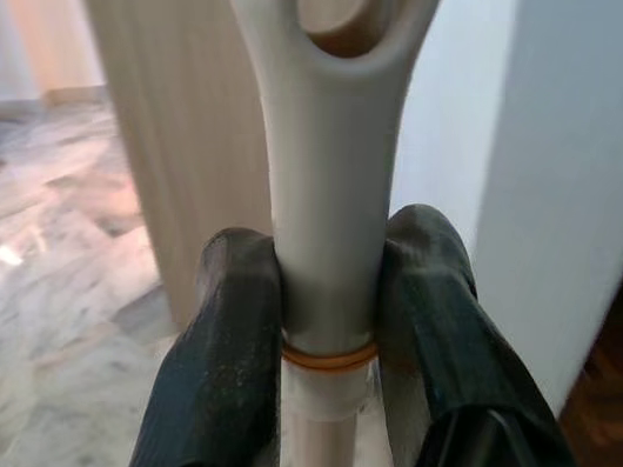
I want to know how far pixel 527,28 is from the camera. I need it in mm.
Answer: about 297 mm
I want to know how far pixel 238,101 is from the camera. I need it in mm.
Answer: about 797 mm
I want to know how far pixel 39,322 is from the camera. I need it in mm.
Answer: about 1162 mm
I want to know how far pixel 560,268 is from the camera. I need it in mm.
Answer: about 410 mm
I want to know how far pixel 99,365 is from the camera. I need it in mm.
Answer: about 1042 mm
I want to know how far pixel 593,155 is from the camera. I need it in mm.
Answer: about 347 mm
